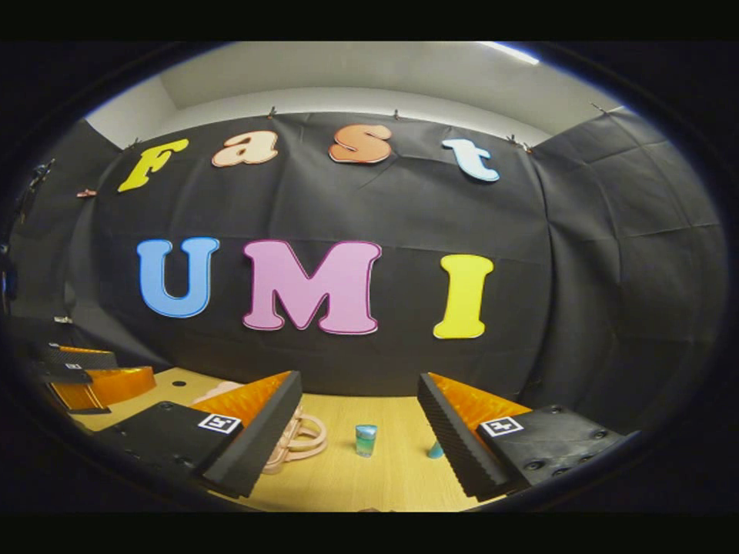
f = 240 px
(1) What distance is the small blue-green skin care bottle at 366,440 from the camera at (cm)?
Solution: 32.6 cm
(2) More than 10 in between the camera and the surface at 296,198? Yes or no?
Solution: Yes
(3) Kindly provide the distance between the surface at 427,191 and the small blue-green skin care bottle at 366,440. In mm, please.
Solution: 698 mm
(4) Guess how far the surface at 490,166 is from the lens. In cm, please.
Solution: 62.5 cm
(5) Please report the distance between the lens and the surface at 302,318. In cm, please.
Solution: 57.4 cm
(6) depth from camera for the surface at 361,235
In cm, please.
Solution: 58.4 cm
